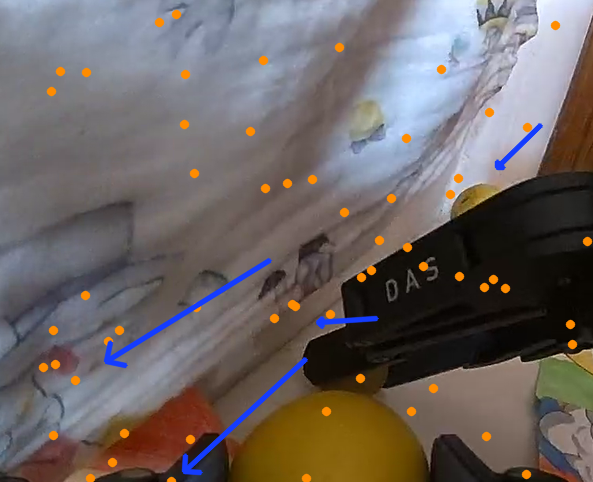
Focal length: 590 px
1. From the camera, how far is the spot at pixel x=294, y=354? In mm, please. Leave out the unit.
244
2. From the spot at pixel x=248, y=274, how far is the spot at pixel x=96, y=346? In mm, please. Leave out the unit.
70
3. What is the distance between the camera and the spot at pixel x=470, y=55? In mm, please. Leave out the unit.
220
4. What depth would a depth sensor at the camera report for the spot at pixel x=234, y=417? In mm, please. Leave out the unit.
201
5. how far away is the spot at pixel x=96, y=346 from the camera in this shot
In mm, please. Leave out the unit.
93
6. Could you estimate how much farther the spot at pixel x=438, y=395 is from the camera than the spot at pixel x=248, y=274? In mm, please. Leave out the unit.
97
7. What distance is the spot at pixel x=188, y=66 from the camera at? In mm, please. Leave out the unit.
77
